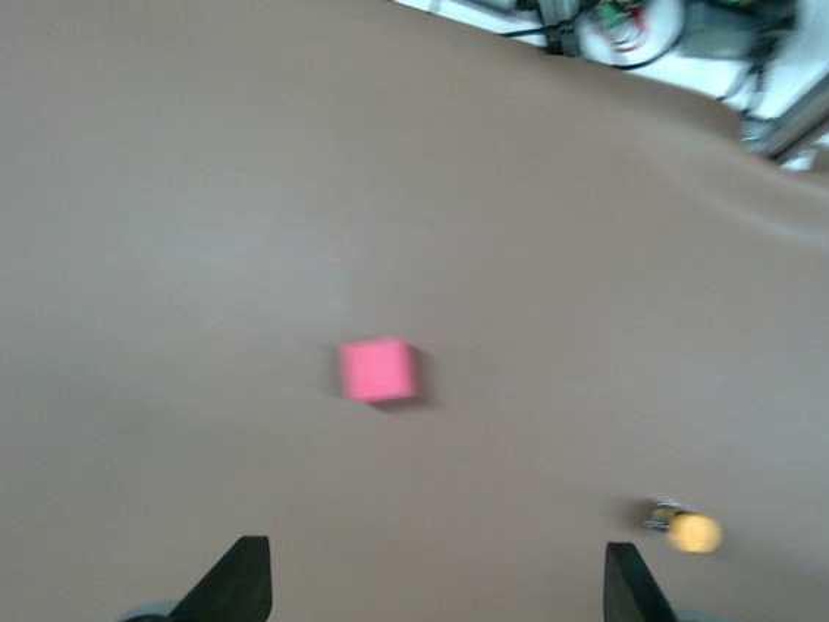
Input: Please report the left/right offset of the pink cube from the gripper. [cm]
Output: left 8.9
Input: In the wrist-mounted camera's picture, how far above or below the tool's aim does the pink cube appear? [cm]
Output: up 0.8
Input: The pink cube — how far ahead of the fingertips along the approach axis? [cm] Digits only.
Output: 43.0
